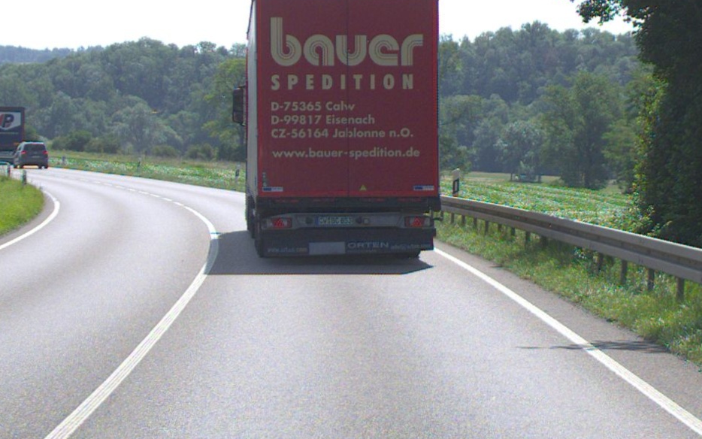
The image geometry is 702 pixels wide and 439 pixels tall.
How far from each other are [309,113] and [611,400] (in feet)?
60.8

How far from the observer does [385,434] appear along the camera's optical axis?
1435cm

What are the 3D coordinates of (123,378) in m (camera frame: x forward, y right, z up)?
(17.66, -1.56, -1.08)

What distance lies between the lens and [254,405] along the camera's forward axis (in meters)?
15.9

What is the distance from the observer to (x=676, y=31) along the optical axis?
36.4 m

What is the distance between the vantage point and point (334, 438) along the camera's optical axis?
1400 centimetres

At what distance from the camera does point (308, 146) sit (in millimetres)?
34715

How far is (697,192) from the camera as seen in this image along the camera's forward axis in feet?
123

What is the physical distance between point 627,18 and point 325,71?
23.1 feet

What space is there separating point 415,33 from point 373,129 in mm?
1408

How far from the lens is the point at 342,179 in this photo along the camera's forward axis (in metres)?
34.7

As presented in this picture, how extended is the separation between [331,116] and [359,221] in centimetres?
151

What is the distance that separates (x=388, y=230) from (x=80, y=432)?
68.4 feet

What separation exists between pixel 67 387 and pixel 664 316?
7.53 metres

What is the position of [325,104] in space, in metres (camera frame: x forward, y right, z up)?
(34.71, -0.35, 1.55)

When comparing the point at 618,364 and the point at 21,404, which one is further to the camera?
the point at 618,364

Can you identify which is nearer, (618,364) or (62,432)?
(62,432)

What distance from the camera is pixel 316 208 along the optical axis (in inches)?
1394

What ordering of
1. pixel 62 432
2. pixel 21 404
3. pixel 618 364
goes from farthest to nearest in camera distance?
pixel 618 364, pixel 21 404, pixel 62 432

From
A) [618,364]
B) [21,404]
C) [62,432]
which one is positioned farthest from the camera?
[618,364]

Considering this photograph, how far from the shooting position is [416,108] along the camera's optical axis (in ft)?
114

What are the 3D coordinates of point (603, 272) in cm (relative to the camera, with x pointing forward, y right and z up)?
(3001, 295, -61)
